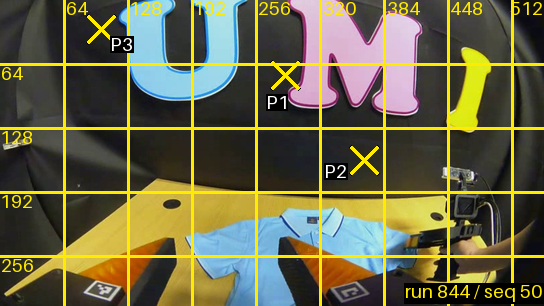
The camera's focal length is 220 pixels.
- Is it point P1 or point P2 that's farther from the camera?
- Point P2
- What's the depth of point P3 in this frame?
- ~13.9 in
